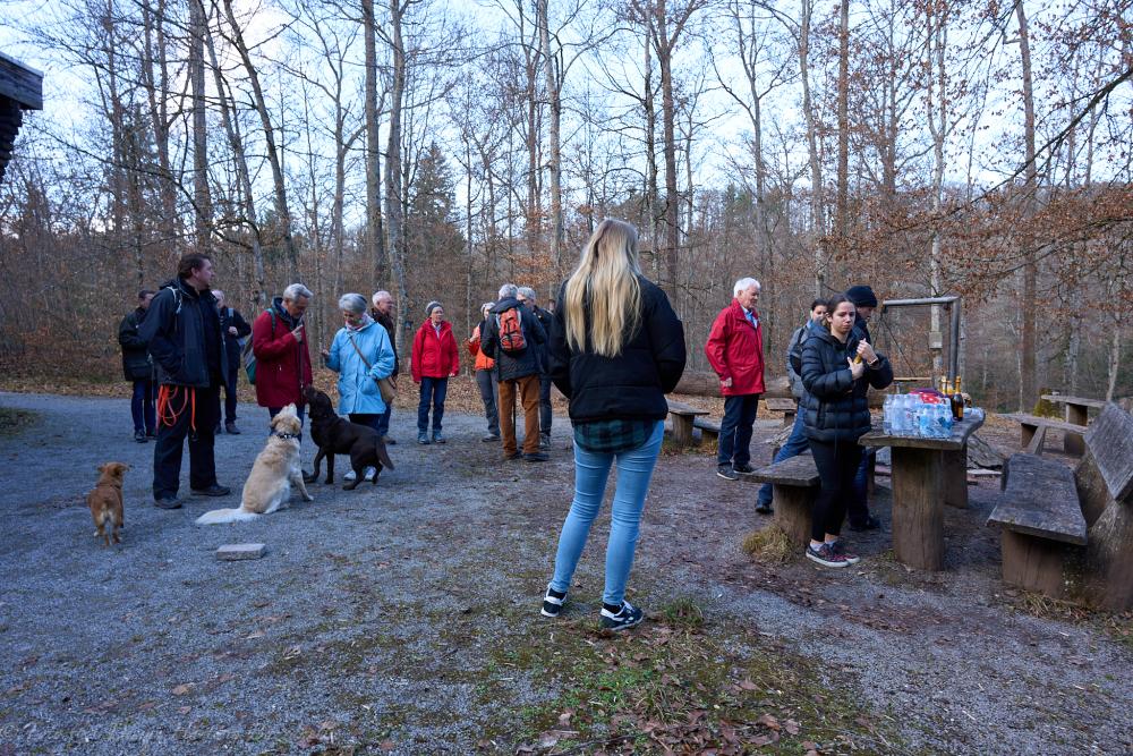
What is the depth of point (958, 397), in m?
5.184
